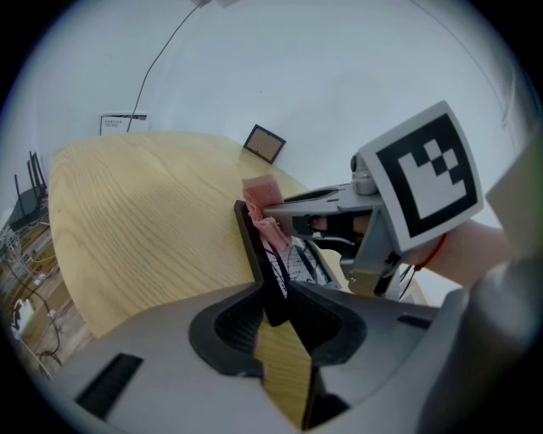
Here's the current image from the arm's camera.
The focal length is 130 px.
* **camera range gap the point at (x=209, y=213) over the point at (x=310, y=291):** 7.0 cm
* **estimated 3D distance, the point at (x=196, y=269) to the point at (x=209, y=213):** 7.5 cm
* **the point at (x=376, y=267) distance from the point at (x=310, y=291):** 5.2 cm
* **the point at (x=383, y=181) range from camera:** 5.1 cm
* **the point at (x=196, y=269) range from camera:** 9.5 cm
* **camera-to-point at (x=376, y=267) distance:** 7.5 cm
